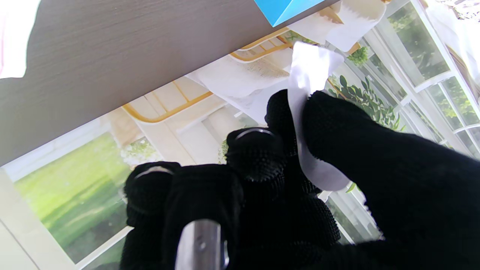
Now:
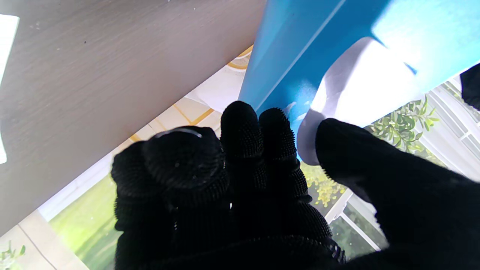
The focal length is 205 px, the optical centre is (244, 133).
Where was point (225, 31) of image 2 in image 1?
[241, 17]
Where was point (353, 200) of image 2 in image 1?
[331, 195]
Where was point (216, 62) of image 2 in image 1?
[222, 48]
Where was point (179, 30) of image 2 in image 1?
out of view
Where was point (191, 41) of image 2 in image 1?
[213, 14]
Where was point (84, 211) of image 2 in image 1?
[59, 175]
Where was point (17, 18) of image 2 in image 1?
out of view
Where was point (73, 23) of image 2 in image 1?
out of view
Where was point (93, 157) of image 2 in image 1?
[81, 118]
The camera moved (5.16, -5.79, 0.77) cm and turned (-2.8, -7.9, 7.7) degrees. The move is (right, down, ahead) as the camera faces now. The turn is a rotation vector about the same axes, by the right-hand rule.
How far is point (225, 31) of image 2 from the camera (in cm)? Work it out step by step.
Same point in image 1: (241, 17)
Lens distortion: small
Without the rotation = (241, 17) rotated by (2.8, 7.9, -7.7) degrees = (253, 3)
Shift in x = 253 - 225 = 28 px
Pixels from centre = 253 - 244 = 9 px
Depth = (focal length * move right - pixels from centre * move ahead) / shift = (205 * 5.16 - 9 * 0.77) / 28 = (1057.8 - 6.93) / 28 = 1050.87 / 28 = 37.5 cm
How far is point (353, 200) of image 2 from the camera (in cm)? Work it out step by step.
Same point in image 1: (331, 195)
Lens distortion: small
Without the rotation = (331, 195) rotated by (2.8, 7.9, -7.7) degrees = (373, 174)
Shift in y = 174 - 200 = -26 px
Pixels from centre = 174 - 133 = 41 px
Depth = (focal length * move down - pixels from centre * move ahead) / shift = (205 * (-5.79) - 41 * 0.77) / (-26) = (-1186.95 - 31.57) / (-26) = -1218.52 / (-26) = 46.9 cm
